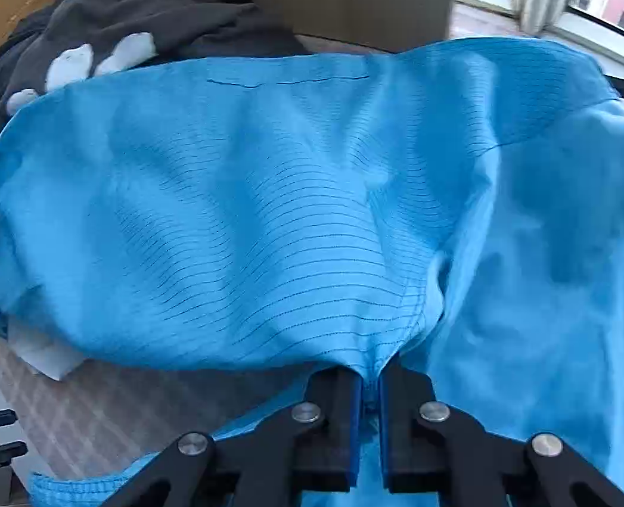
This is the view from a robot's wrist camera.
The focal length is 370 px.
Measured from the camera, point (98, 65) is 23.9 cm away.
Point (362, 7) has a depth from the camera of 28.1 cm.
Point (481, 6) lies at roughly 28.2 cm from the camera.
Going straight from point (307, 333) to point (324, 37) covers 32.5 cm.
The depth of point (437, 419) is 7.5 cm.
